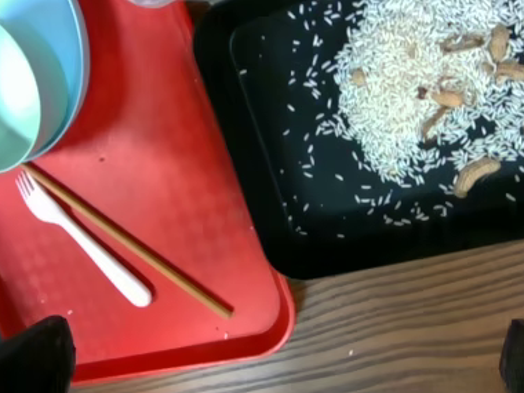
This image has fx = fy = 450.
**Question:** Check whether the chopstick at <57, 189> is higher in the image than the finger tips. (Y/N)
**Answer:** Y.

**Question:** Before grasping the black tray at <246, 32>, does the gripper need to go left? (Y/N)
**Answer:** Y

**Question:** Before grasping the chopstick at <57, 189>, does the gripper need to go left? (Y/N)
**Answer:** Y

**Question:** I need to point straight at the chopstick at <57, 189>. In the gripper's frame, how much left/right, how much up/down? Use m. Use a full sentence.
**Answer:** The sideways and vertical offset from the gripper's axis to the chopstick at <57, 189> is 0.19 m to the left and 0.09 m down.

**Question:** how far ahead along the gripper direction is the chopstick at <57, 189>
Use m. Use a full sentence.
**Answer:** The forward offset of the chopstick at <57, 189> from the gripper's fingertips along the tool axis is 0.26 m.

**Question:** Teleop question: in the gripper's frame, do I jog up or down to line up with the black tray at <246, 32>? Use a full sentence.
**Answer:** To aim directly at the black tray at <246, 32>, the end effector must shift, in its own frame, up.

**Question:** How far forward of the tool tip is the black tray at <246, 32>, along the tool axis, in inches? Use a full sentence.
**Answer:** Counting only the direction the gripper points, the black tray at <246, 32> is ahead of the jaw tips by 10 in.

